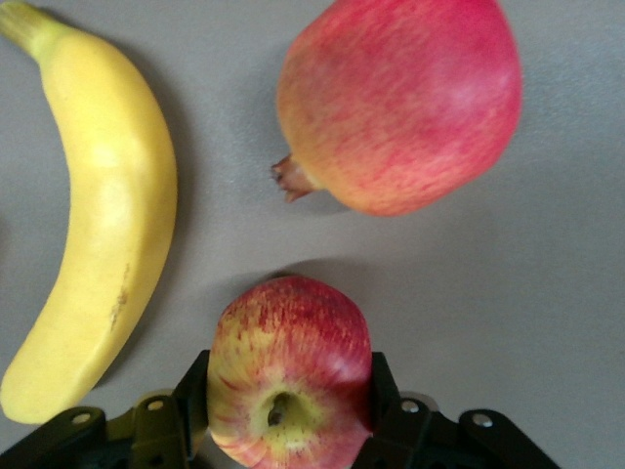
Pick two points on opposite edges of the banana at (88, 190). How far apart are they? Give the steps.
True size ≈ 15.6 cm
Opposite edges: (88, 33), (88, 392)
Apparent size = 392 - 33 = 359 px
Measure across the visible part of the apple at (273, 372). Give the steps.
True size ≈ 5.8 cm
Opposite edges: (207, 372), (370, 372)
Apparent size = 370 - 207 = 163 px
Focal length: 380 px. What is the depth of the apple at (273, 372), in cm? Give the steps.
Distance = focal length × true size / apparent size = 380 × 5.8 / 163 = 13.5 cm
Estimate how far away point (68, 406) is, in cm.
17.7
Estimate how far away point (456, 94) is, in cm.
9.8
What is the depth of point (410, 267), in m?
0.182
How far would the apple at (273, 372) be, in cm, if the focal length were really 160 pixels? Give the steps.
Distance = focal length × true size / apparent size = 160 × 5.8 / 163 = 5.7 cm
